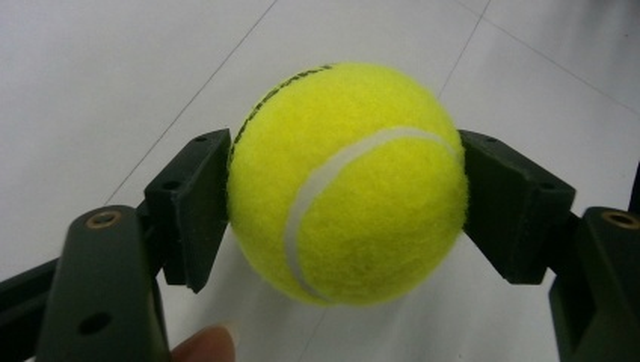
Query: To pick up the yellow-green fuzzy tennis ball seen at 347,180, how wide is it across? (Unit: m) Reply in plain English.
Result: Measured across, the yellow-green fuzzy tennis ball seen at 347,180 comes to 0.063 m.
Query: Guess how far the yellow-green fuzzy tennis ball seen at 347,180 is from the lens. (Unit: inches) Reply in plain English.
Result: From the lens, the yellow-green fuzzy tennis ball seen at 347,180 is about 2.8 in away.
